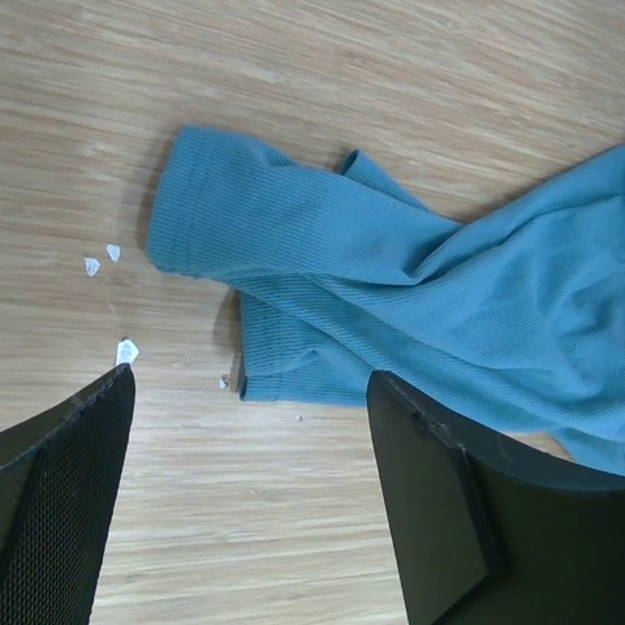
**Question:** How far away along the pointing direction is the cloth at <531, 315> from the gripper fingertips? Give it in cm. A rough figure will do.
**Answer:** I'd say 9 cm.

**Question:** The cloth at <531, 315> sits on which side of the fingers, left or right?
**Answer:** I'm going with right.

